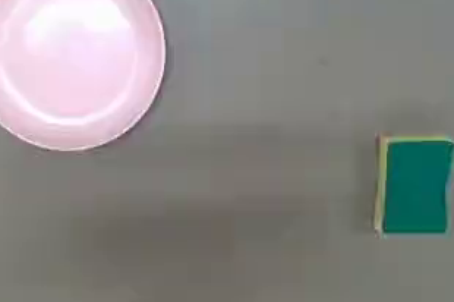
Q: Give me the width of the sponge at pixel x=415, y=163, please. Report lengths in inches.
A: 2.7
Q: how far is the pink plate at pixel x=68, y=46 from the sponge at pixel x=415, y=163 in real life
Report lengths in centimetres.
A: 37.6
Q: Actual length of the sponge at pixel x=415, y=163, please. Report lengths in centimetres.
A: 10.2
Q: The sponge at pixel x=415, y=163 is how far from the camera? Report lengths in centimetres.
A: 57.7
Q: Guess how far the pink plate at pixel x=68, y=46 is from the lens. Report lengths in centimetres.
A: 58.5
